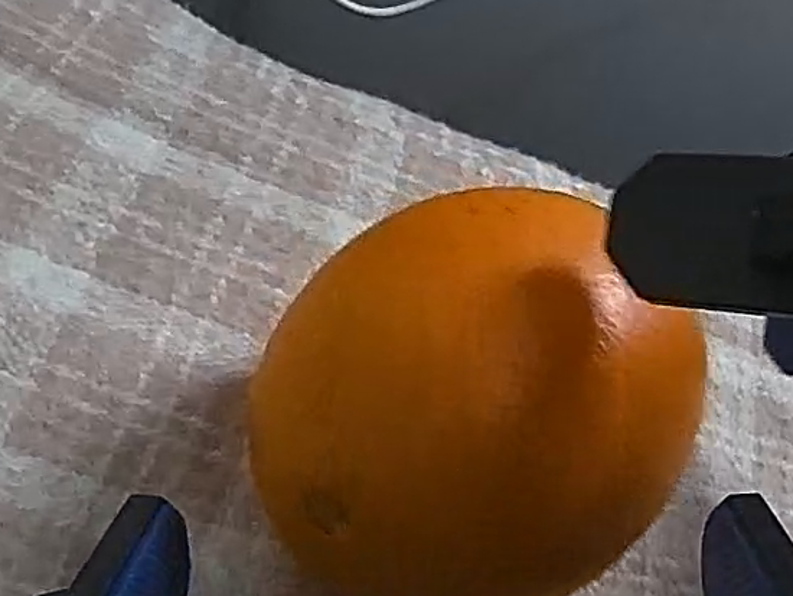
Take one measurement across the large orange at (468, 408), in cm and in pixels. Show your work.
True size ≈ 5.6 cm
Endpoints: (335, 256), (606, 566)
Size in pixels = √((606 - 335)² + (566 - 256)²) = 412 px
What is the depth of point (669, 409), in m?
0.118
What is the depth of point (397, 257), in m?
0.114
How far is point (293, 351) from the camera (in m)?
0.115
